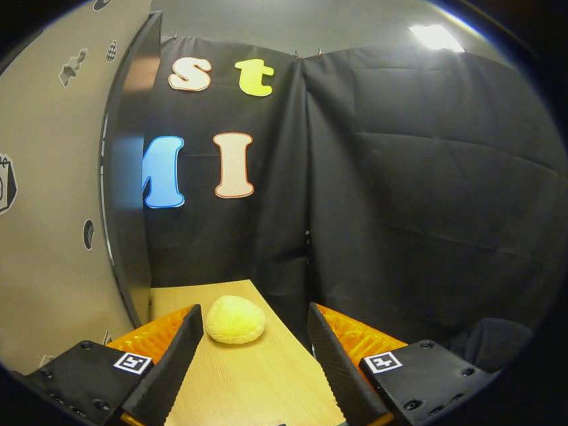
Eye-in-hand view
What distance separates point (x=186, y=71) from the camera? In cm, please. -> about 62.8 cm
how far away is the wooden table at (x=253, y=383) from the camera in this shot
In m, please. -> about 0.303 m
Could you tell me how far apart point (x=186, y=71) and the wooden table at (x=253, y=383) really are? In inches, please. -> about 45.7 in
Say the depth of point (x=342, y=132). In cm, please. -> about 79.9 cm
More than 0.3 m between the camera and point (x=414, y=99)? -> yes
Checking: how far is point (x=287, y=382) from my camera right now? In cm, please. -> about 31.2 cm
